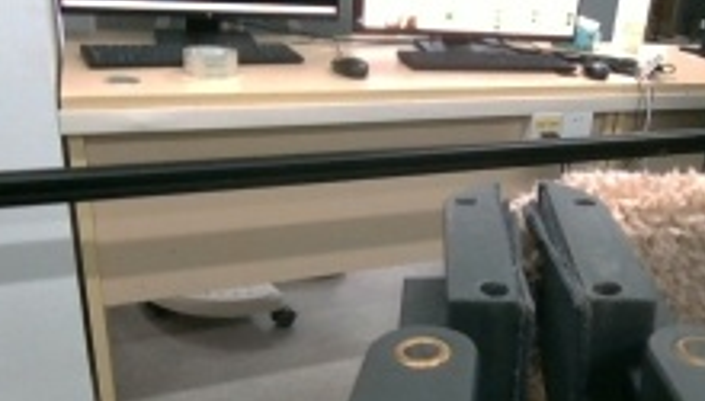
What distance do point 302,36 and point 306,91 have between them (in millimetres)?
468

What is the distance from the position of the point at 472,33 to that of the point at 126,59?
85.1 cm

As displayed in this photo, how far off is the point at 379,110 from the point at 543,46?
69.9cm

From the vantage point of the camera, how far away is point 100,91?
49.58 inches

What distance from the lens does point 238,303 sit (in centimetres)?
185.9

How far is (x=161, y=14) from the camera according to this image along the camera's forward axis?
1612 mm

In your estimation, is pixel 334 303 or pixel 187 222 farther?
pixel 334 303

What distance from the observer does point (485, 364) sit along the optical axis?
8.0 cm

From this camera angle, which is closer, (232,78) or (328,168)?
(328,168)

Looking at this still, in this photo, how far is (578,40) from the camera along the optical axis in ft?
6.436

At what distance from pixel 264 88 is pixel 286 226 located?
0.291 meters

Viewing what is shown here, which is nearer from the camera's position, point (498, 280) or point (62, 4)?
point (498, 280)

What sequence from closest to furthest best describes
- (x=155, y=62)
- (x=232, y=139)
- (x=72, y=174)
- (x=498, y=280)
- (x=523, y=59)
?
(x=498, y=280) < (x=72, y=174) < (x=232, y=139) < (x=155, y=62) < (x=523, y=59)

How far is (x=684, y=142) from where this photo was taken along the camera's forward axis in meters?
1.294

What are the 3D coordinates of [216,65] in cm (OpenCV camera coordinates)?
(-26.0, -26.3, 140.5)

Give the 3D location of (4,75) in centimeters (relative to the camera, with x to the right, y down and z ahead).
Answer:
(-53.7, -19.5, 116.5)

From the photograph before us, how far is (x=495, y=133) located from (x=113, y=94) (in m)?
0.763

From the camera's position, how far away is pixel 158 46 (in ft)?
4.981

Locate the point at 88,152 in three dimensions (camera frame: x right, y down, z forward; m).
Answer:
(-0.443, -0.082, 1.252)

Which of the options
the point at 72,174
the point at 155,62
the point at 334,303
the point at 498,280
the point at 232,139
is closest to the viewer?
the point at 498,280

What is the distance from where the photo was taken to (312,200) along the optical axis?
147.5cm

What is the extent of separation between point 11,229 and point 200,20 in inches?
25.59

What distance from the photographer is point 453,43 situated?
5.896ft
